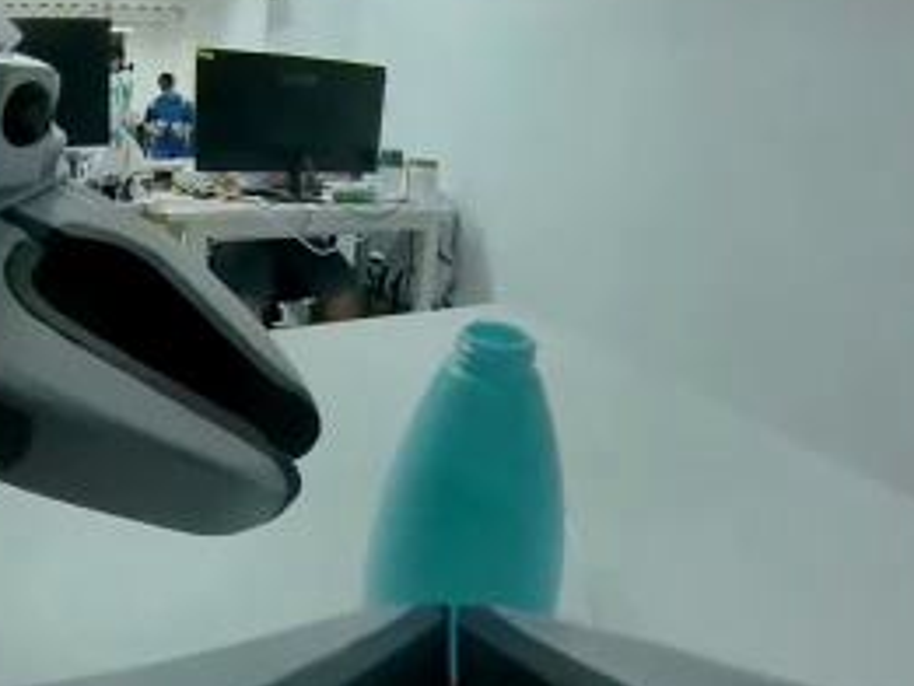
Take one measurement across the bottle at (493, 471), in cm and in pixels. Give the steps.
Real span: about 5.4 cm
Endpoints: (394, 465), (562, 476)
Span in pixels = sqrt((562 - 394)^2 + (476 - 465)^2) = 168 px
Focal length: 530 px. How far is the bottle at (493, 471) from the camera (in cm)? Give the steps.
Distance from the camera = focal length * real span / span in pixels = 530 * 5.4 / 168 = 17.0 cm
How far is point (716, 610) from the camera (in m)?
0.243
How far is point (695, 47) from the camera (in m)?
1.093
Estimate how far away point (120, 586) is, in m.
0.213
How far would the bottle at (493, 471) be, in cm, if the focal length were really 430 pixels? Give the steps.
Distance from the camera = focal length * real span / span in pixels = 430 * 5.4 / 168 = 13.8 cm
